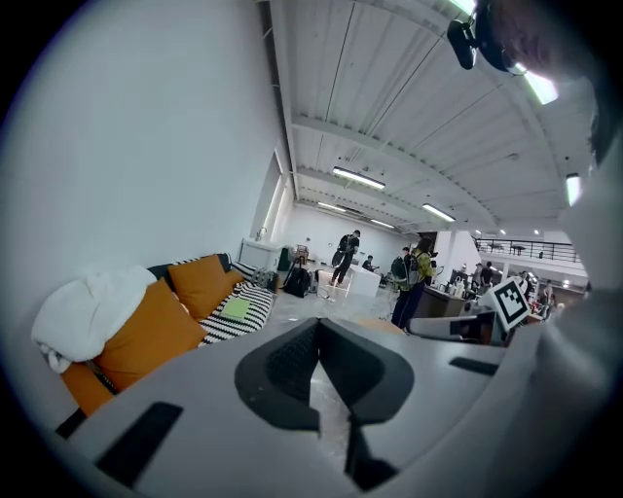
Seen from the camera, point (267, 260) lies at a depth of 80.0 in.
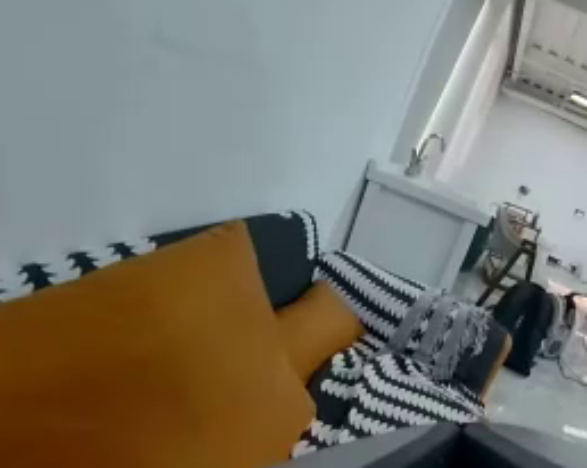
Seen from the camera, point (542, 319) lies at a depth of 59.2 in.
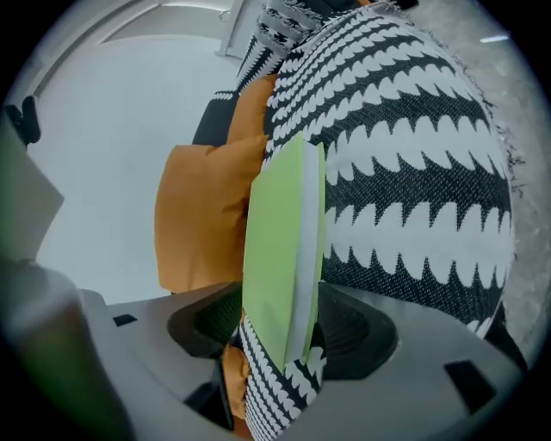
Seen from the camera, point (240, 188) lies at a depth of 11.2 in.
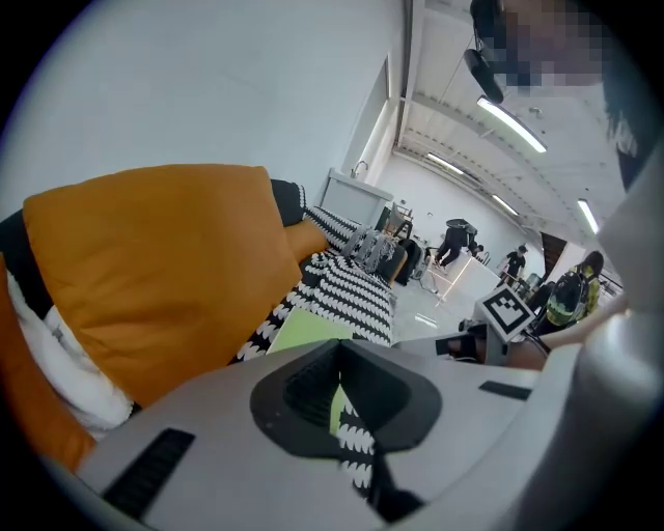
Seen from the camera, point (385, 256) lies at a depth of 29.3 in.
